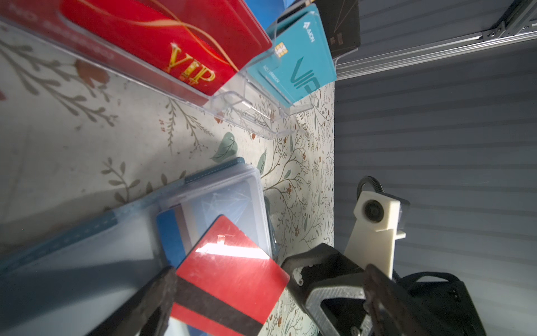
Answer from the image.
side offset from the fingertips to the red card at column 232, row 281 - left 22 millimeters
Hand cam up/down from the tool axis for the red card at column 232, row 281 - down
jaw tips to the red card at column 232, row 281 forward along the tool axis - 16 millimeters
